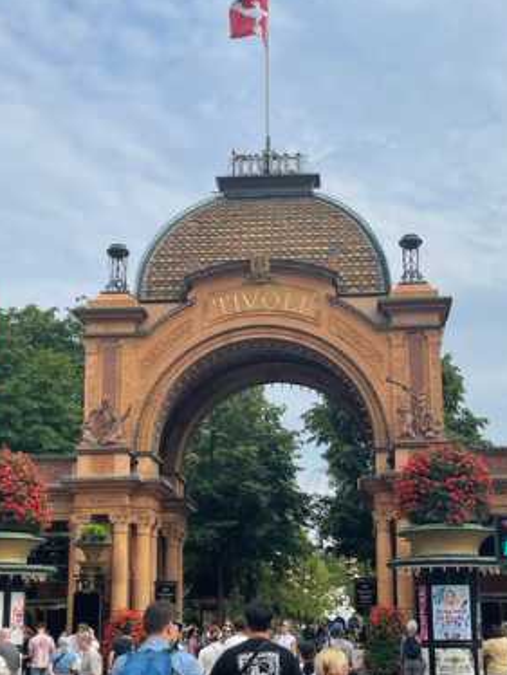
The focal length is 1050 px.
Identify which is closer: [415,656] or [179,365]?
[415,656]

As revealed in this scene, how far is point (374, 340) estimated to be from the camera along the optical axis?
35.1 m

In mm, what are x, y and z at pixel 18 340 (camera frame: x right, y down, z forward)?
(-11579, 181, 52377)

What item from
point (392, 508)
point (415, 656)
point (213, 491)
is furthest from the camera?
point (213, 491)

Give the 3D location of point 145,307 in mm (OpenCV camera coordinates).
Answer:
(-3777, -1013, 37028)

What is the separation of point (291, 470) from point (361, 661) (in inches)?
900

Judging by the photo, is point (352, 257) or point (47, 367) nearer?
point (352, 257)

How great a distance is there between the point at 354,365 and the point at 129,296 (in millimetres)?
8346

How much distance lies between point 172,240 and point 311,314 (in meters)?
6.37

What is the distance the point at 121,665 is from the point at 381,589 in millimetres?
26714

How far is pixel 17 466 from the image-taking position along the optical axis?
21144 mm

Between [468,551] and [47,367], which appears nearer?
[468,551]

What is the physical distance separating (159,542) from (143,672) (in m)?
32.0

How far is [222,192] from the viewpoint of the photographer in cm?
3929

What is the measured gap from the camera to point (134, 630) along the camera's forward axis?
86.0ft

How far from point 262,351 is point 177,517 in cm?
748

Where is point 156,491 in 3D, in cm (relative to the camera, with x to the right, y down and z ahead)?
(-334, 531, 3577)

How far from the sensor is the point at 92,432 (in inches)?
1405

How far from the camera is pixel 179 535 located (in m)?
39.6

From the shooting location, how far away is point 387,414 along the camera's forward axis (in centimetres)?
3414

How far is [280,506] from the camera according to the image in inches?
1896

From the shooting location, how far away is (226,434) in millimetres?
49747

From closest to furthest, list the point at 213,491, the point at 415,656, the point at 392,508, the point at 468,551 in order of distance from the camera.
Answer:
the point at 468,551 < the point at 415,656 < the point at 392,508 < the point at 213,491
